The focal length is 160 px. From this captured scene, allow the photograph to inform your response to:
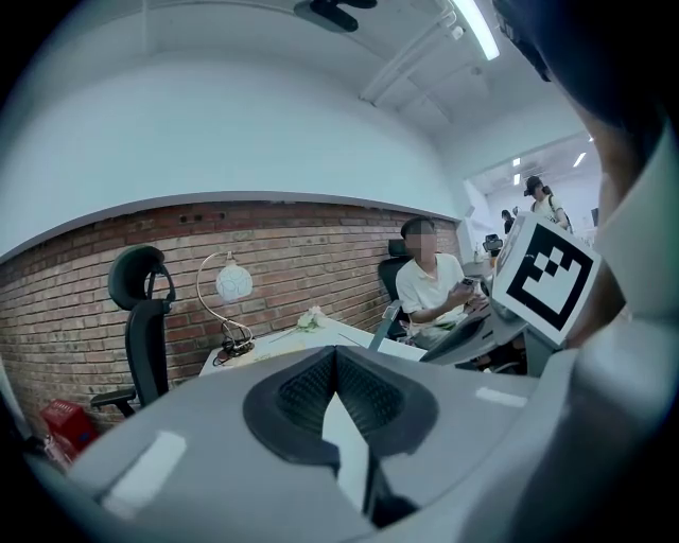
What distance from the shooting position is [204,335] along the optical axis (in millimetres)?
586

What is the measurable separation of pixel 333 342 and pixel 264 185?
75.6 cm

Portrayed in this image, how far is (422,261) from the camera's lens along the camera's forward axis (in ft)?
2.952

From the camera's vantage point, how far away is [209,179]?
1.795 ft

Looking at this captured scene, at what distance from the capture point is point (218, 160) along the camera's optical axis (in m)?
0.567

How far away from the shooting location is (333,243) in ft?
3.297

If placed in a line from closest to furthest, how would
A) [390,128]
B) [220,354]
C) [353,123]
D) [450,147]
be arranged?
[220,354], [353,123], [390,128], [450,147]

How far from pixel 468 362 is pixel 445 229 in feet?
8.176

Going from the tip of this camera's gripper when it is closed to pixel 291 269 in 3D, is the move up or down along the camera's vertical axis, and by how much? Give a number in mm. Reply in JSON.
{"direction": "up", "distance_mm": 49}

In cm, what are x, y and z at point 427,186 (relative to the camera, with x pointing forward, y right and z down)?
(162.4, 107.4, -97.9)

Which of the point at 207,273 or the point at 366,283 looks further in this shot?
the point at 366,283

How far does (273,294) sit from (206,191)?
0.572m

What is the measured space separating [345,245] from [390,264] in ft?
1.237

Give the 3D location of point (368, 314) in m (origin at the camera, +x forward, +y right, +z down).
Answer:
(1.081, 0.228, 0.315)

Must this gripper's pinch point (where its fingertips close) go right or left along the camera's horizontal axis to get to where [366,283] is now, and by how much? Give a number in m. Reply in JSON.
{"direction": "right", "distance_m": 0.207}

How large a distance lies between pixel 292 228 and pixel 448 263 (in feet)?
3.193

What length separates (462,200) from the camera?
2.122 m

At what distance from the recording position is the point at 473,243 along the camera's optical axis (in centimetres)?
218.3

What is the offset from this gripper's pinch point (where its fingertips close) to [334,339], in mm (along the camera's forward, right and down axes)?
(471, -12, 216)

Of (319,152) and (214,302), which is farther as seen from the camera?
(319,152)

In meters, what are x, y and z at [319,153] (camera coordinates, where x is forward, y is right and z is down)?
(0.872, -0.098, -0.722)

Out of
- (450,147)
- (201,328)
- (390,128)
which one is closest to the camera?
(201,328)

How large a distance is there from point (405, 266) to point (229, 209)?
3.498ft

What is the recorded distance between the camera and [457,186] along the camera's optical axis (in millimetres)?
2125

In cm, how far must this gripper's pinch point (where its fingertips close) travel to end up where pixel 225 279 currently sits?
55.0

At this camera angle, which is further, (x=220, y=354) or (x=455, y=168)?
(x=455, y=168)

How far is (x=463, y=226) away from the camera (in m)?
2.186
